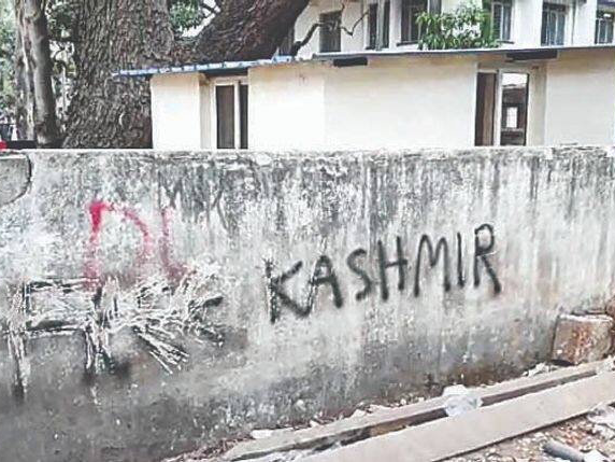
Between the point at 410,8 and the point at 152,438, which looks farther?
the point at 410,8

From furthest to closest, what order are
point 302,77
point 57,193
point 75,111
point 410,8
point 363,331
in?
point 410,8, point 75,111, point 302,77, point 363,331, point 57,193

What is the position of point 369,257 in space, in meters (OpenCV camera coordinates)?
(0.35, 0.15, 4.63)

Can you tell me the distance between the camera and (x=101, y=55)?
11.1 metres

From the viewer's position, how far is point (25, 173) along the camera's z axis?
3.51 metres

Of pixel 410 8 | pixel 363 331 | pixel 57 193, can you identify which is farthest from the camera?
pixel 410 8

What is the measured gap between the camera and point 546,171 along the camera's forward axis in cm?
534

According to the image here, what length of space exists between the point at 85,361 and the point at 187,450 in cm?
76

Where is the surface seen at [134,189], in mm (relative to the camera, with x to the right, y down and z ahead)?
(-806, -196, 3786)

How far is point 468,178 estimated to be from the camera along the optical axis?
4971mm

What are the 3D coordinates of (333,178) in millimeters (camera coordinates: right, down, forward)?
(145, -289, 4441)

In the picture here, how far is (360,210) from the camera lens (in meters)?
4.56

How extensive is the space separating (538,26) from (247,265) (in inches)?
602

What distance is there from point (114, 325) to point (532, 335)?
2957 mm

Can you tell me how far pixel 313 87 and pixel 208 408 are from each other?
17.4ft

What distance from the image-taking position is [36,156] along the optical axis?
353cm

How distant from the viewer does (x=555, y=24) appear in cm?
1888

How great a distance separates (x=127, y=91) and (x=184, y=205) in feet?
26.1

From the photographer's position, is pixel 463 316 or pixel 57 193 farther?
pixel 463 316

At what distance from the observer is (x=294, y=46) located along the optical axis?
15.8 meters

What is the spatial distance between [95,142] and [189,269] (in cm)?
757

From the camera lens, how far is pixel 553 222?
544cm
